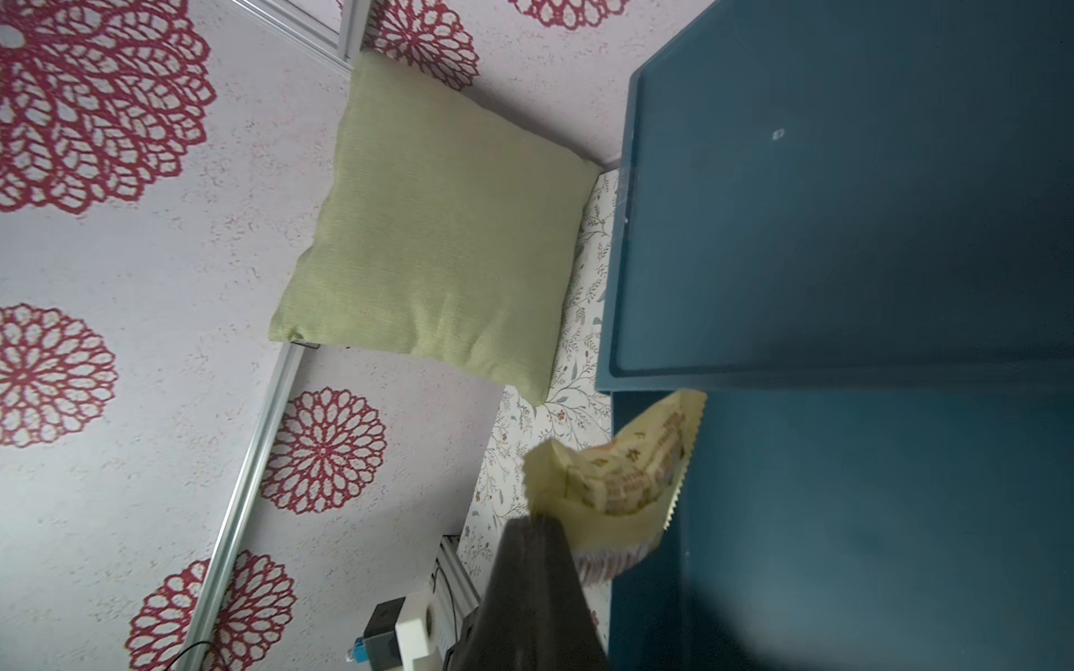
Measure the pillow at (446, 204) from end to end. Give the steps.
Real span ≈ 36.3 cm
Opposite edges: (410, 353), (472, 102)
Span in pixels = √((472 - 410)² + (353 - 102)²) = 259 px
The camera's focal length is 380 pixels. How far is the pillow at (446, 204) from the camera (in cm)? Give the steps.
Depth = focal length · real span / span in pixels = 380 · 36.3 / 259 = 53.3 cm
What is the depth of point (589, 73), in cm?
51.7
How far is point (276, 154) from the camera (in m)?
0.587
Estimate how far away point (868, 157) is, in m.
0.127
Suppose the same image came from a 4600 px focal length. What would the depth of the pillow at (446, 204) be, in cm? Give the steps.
Depth = focal length · real span / span in pixels = 4600 · 36.3 / 259 = 644.7 cm
